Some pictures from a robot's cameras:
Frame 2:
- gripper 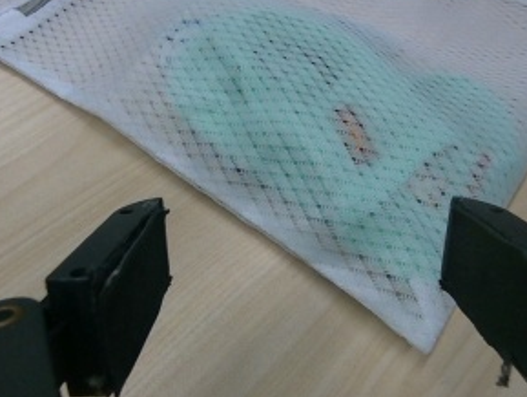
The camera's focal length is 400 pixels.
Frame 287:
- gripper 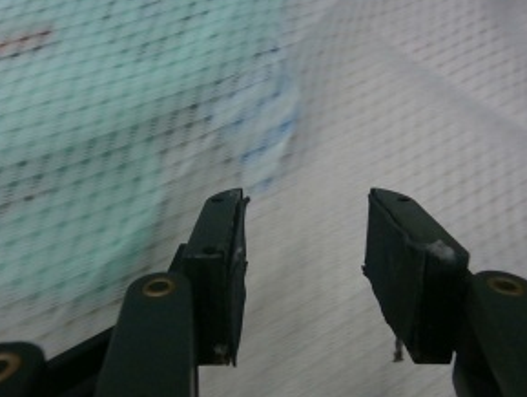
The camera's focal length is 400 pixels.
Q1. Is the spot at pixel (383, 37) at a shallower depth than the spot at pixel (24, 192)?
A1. No

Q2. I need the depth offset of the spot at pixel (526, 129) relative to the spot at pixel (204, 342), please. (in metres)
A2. About 0.114 m

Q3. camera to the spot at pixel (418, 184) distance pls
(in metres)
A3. About 0.167 m

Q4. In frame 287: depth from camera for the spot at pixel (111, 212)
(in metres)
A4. About 0.155 m

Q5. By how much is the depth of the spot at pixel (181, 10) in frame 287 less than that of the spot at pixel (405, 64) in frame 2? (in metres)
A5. 0.060 m

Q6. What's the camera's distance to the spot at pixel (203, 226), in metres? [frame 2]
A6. About 0.190 m

